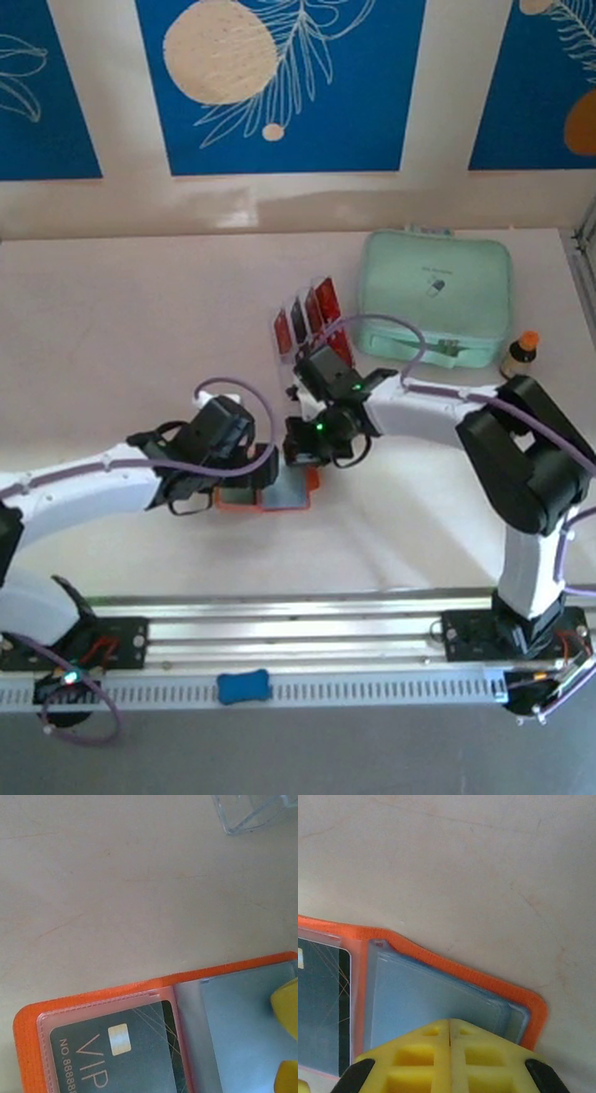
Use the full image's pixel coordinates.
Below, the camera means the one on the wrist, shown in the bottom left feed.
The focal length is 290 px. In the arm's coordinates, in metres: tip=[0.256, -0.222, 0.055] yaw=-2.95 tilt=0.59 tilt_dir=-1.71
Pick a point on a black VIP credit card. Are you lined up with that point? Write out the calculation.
Black VIP credit card: pixel (110, 1080)
Where the gripper would land: (122, 1066)
Error right in the image ≈ -0.005 m
Error up in the image ≈ -0.004 m
Image right, in the arm's axes = (cos(yaw), sin(yaw)) = (cos(-2.95), sin(-2.95)) = (-0.982, -0.190)
Image up, in the arm's axes = (-sin(yaw), cos(yaw)) = (0.190, -0.982)
Move = error right × image right + error up × image up = -0.005 × (-0.982, -0.190) + (-0.004) × (0.190, -0.982) = (0.004, 0.005) m
New position = tip + move = (0.256, -0.222) + (0.004, 0.005) = (0.260, -0.217) m
Length of the move = √(0.004² + 0.005²) = 0.006 m
Lined up (within 0.02 m)? 0.006 < 0.02, so yes
